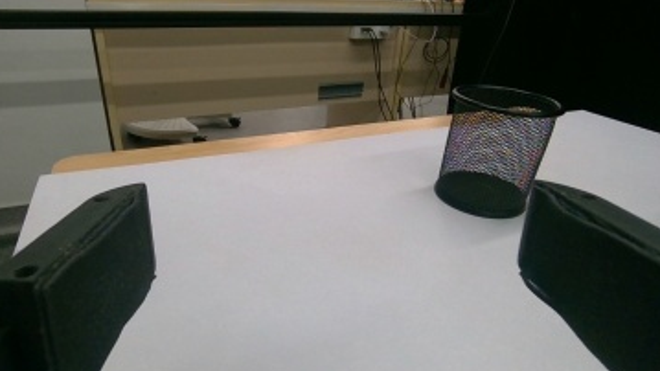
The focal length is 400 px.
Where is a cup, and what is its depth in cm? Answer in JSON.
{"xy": [504, 118], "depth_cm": 31.4}
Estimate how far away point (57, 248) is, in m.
0.064
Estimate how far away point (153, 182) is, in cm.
38.8
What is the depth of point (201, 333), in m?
0.226
